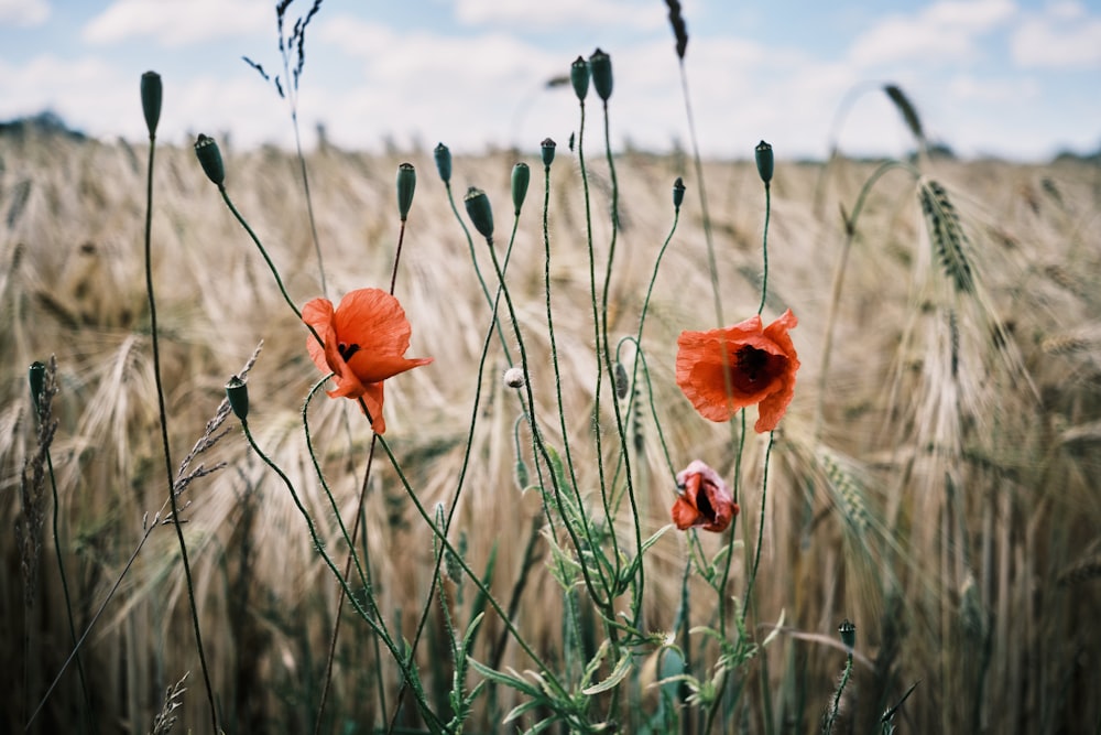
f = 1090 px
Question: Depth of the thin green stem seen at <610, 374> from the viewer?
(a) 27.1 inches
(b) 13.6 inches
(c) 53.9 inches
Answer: (b)

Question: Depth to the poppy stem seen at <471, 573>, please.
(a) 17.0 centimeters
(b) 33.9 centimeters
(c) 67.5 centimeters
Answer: (b)

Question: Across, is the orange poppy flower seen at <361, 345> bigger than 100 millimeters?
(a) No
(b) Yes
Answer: (a)

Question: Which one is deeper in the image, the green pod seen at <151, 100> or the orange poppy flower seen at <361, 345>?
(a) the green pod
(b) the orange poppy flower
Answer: (b)

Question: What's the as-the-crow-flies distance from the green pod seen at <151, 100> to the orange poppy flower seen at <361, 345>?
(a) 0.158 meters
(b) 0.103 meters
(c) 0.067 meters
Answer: (b)

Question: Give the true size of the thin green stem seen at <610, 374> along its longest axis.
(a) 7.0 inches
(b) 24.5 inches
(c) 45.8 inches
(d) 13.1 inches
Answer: (a)

